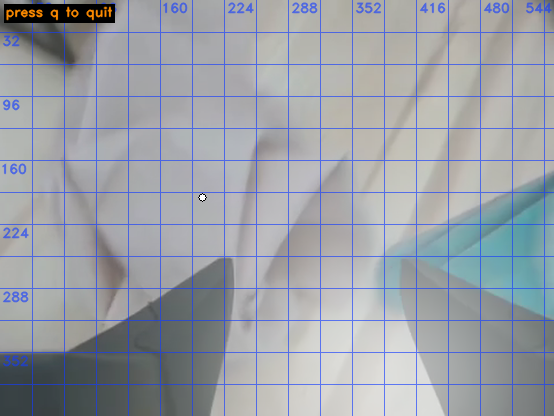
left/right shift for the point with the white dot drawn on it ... left 0.05 m
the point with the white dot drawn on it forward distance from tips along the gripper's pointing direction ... 0.08 m
